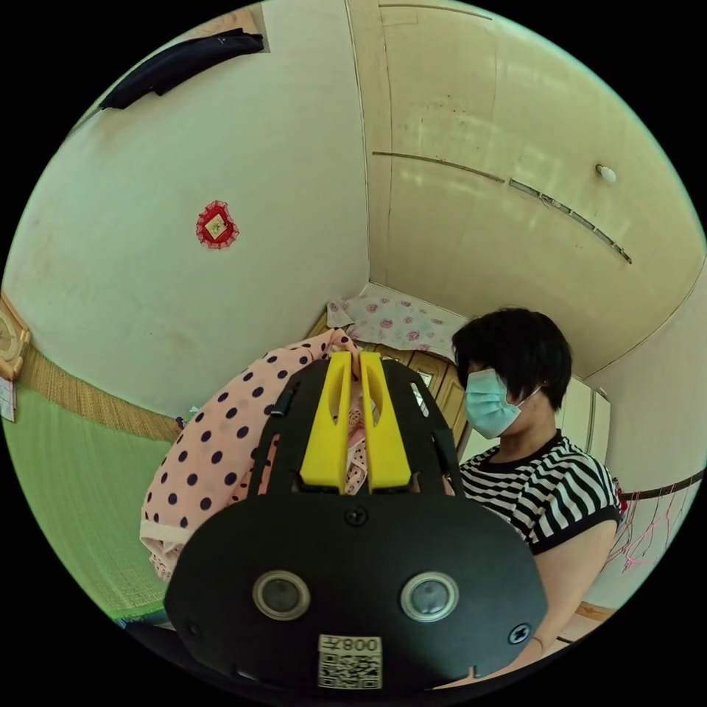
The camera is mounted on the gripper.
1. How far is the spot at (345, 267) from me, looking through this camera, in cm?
327.7 cm.
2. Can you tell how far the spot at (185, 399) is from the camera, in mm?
1635 mm.
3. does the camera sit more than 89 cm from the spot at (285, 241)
Yes.
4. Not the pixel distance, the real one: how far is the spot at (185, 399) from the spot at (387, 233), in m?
3.750 m.
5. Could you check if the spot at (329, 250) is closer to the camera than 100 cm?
No.
